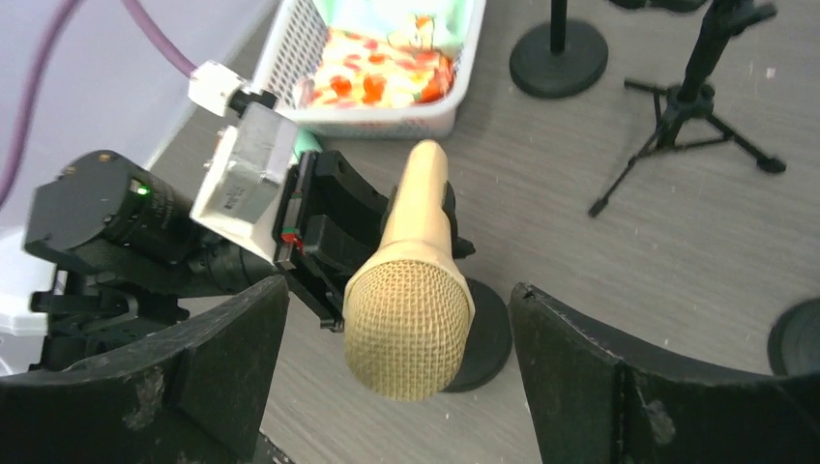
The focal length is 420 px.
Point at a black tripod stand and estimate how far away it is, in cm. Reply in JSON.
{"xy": [690, 106], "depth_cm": 34.8}
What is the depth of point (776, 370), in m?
0.338
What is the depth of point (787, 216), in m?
0.378
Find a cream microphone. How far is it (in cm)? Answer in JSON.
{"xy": [408, 309], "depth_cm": 13.7}
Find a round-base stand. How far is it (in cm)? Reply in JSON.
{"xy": [487, 350], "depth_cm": 39.1}
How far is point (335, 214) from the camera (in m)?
0.255
